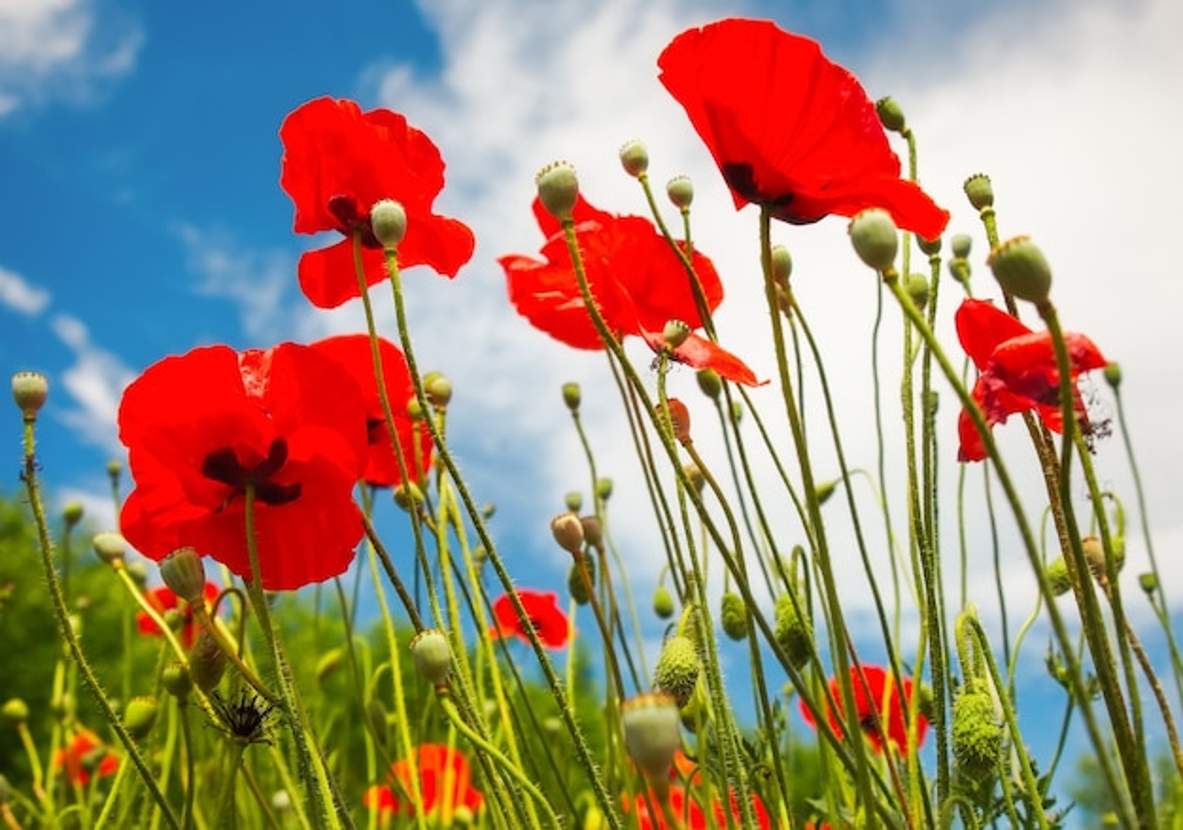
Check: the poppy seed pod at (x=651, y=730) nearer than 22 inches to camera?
yes

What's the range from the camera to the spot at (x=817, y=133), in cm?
46.7 centimeters

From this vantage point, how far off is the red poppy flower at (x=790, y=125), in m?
0.466 meters

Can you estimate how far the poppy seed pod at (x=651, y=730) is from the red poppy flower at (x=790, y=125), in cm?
18.7 centimeters

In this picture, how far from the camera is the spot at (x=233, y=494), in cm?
52.1 centimeters

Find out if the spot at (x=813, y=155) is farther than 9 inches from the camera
yes

